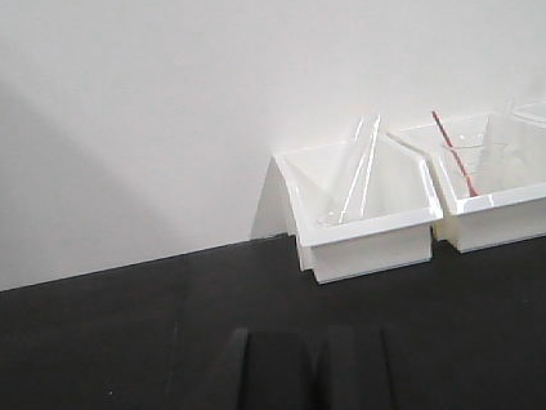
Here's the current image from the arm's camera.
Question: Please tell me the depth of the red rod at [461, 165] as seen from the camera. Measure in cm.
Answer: around 82.4cm

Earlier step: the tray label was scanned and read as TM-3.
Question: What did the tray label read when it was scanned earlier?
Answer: The tray label read TM-3.

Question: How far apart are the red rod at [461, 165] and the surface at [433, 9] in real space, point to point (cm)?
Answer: around 20.5cm

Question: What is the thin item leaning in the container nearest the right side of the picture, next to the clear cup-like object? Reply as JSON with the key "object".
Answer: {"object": "thin red rod"}

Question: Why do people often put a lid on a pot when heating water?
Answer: A lid keeps the heat in, so the water boils sooner.

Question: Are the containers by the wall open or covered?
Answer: Open at the top

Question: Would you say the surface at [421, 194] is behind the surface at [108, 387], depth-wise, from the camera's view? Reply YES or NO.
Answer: YES

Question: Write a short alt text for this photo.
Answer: White containers holding a few items sit on a black surface against a pale wall.

